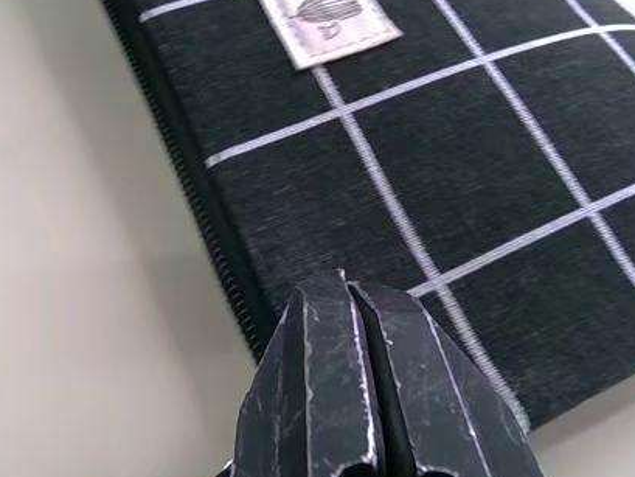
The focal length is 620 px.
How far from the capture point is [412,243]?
12.0cm

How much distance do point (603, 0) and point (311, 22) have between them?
7.8 centimetres

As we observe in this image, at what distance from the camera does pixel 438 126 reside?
129 millimetres

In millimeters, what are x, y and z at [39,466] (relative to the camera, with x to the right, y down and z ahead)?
(-49, 40, 106)

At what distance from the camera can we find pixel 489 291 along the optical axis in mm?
115

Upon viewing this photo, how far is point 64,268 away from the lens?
12.6 centimetres

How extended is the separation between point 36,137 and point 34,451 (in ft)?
0.235

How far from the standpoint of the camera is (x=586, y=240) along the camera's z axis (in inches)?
4.85

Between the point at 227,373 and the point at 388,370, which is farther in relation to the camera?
the point at 227,373

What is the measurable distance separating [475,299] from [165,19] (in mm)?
88

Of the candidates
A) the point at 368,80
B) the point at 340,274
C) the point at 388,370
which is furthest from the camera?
the point at 368,80

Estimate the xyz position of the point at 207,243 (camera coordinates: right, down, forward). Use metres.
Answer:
(-0.022, 0.001, 0.120)

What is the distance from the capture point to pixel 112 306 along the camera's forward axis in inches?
4.83

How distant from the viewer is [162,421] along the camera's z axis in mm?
113

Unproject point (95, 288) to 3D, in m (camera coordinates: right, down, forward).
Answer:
(-0.045, 0.010, 0.124)

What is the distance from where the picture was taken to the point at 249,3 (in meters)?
0.137

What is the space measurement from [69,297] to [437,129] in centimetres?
8.3

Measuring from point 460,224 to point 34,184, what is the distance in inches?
3.65

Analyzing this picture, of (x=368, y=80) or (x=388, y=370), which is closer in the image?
(x=388, y=370)

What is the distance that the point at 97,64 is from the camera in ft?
0.505

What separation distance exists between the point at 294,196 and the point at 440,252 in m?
0.030

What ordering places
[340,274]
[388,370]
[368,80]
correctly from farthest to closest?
[368,80], [340,274], [388,370]
